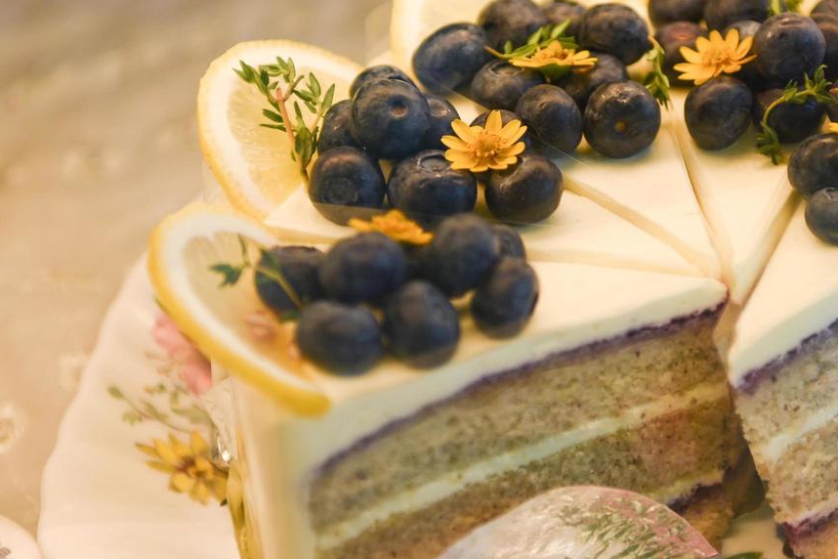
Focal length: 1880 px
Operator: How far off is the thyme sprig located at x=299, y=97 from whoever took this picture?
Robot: ~0.399 meters
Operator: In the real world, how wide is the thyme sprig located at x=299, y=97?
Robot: ~0.018 meters
